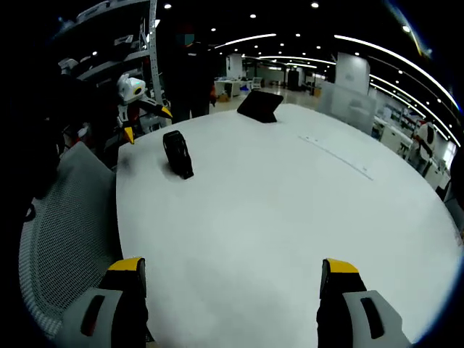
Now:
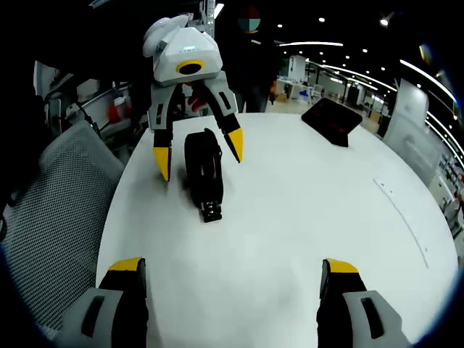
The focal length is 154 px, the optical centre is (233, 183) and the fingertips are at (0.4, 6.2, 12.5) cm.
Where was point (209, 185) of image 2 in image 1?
[183, 160]
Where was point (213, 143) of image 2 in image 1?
[180, 136]
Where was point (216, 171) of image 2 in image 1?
[186, 151]
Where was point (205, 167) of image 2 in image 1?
[180, 148]
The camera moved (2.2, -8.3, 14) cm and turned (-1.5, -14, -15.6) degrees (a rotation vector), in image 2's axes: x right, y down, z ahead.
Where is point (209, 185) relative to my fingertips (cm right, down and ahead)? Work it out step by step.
In image 1: (183, 160)
Lens distortion: too large to triangulate
Estimated depth ≈ 18.9 cm
Right of the camera ≈ -3.1 cm
Down from the camera ≈ 0.2 cm
From the fingertips = (right, down, depth) - fingertips = (-3.1, 0.2, 18.9) - (0.4, 6.2, 12.5) = (-3.5, -6.0, 6.4) cm
Between the fingers? no
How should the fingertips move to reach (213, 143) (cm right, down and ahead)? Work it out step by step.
In image 1: (180, 136)
Lens distortion: too large to triangulate
Estimated depth ≈ 19.7 cm
Right of the camera ≈ -2.7 cm
Down from the camera ≈ -5.4 cm
From the fingertips = (right, down, depth) - fingertips = (-2.7, -5.4, 19.7) - (0.4, 6.2, 12.5) = (-3.1, -11.6, 7.2) cm
Between the fingers? no
